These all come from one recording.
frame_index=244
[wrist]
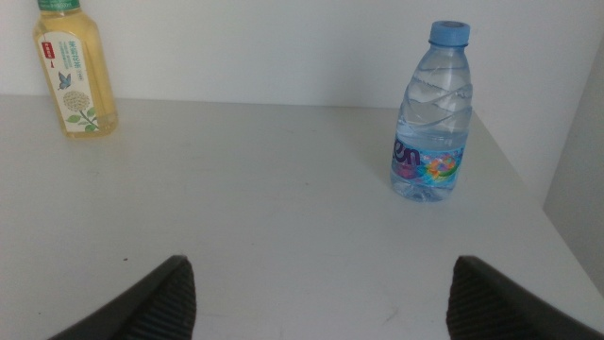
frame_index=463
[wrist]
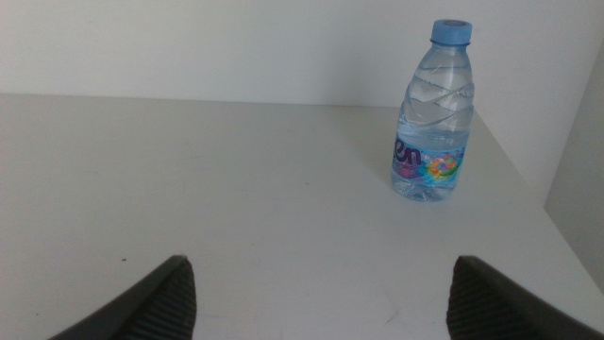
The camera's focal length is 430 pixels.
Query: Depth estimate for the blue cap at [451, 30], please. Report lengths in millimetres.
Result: The z-distance from the camera to the blue cap at [451, 30] is 344 millimetres.
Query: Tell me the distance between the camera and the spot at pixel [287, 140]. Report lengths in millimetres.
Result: The camera is separated from the spot at pixel [287, 140] by 545 millimetres.
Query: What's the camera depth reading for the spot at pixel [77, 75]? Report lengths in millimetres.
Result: The photo places the spot at pixel [77, 75] at a depth of 631 millimetres.
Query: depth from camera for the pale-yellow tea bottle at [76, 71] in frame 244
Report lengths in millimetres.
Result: Measured from the camera, the pale-yellow tea bottle at [76, 71] in frame 244 is 484 millimetres away.
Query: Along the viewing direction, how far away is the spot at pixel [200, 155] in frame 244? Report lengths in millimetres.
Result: Judging by eye, the spot at pixel [200, 155] in frame 244 is 510 millimetres from the camera.
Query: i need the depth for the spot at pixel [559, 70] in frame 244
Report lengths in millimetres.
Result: Along the camera's viewing axis, the spot at pixel [559, 70] in frame 244 is 572 millimetres out.
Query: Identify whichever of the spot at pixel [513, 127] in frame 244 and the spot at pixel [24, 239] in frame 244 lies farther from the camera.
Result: When the spot at pixel [513, 127] in frame 244 and the spot at pixel [24, 239] in frame 244 are compared by camera distance, the farther is the spot at pixel [513, 127] in frame 244.
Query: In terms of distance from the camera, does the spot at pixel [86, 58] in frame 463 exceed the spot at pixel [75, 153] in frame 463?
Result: Yes.
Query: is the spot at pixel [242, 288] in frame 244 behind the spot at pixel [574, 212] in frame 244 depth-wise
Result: No.
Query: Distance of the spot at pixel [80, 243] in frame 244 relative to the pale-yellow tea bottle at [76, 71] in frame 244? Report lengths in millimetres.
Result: A straight line from the pale-yellow tea bottle at [76, 71] in frame 244 to the spot at pixel [80, 243] in frame 244 would be 216 millimetres long.
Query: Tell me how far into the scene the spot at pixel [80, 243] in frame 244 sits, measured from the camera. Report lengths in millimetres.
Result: Judging by eye, the spot at pixel [80, 243] in frame 244 is 373 millimetres from the camera.
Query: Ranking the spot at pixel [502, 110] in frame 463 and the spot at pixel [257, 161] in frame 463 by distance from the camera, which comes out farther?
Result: Of the spot at pixel [502, 110] in frame 463 and the spot at pixel [257, 161] in frame 463, the more remote from the camera is the spot at pixel [502, 110] in frame 463.
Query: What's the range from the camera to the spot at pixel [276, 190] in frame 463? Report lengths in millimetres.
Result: Relative to the camera, the spot at pixel [276, 190] in frame 463 sits at a depth of 447 millimetres.
